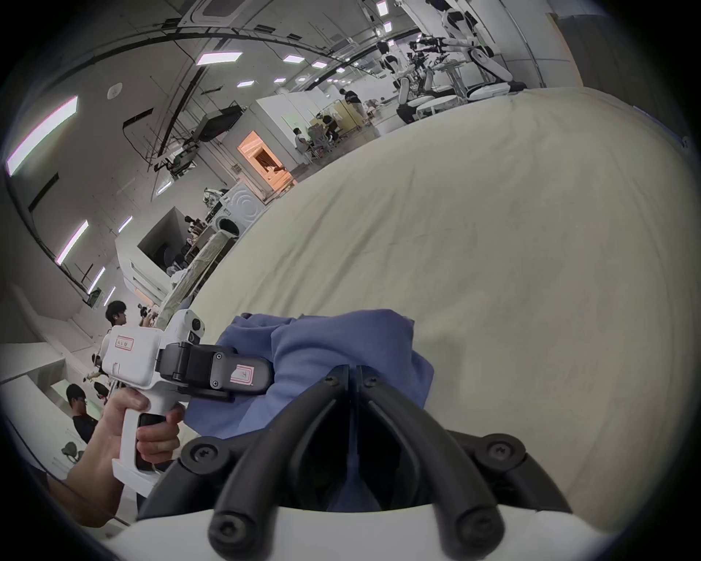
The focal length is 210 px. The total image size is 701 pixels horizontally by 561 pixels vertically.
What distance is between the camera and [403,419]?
0.205 feet

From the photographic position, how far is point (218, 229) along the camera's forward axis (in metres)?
2.571

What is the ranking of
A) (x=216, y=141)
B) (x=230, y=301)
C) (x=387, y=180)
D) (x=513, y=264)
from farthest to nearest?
(x=216, y=141), (x=230, y=301), (x=387, y=180), (x=513, y=264)

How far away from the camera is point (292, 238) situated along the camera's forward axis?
0.438 metres

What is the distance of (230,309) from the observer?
0.403m

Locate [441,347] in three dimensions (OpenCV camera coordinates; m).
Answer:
(0.061, 0.044, 0.127)

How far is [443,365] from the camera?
118 mm

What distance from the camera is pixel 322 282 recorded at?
0.256m

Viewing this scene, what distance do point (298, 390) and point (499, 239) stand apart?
19.2 centimetres

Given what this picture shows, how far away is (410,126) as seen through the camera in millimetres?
643

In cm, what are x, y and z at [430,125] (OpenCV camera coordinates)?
(25.9, -50.5, 51.9)

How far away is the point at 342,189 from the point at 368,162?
0.153 m

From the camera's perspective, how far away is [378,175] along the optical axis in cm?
40.8

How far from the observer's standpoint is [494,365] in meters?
0.099

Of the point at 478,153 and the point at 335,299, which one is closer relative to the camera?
the point at 335,299

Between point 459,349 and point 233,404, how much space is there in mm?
183

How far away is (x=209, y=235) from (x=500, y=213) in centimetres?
356.1

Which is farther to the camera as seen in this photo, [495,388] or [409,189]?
[409,189]

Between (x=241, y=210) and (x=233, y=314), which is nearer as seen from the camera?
(x=233, y=314)

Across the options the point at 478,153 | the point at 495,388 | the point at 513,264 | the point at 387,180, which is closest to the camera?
the point at 495,388

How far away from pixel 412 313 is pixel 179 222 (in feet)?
26.676

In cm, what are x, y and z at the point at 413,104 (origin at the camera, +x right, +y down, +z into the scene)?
(102.1, -286.4, 248.4)

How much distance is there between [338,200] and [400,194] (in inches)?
7.09
